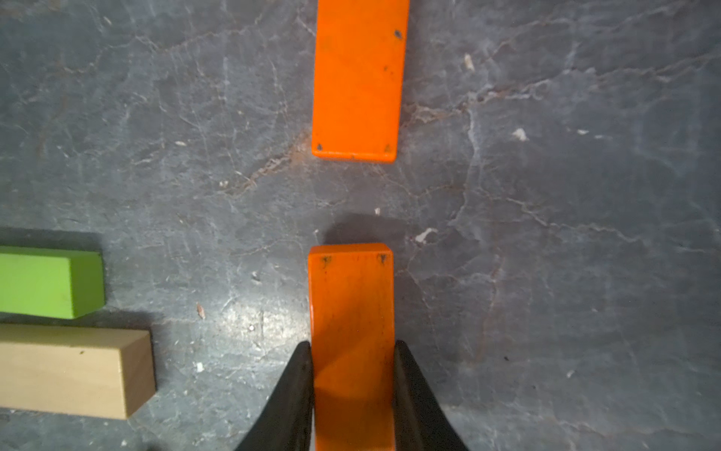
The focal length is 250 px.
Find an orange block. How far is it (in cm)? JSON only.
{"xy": [349, 270], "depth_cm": 8.4}
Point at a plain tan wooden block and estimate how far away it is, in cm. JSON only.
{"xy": [68, 370], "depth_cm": 10.8}
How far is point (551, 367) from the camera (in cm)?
9.9
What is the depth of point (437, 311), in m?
0.102
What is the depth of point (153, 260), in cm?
11.6
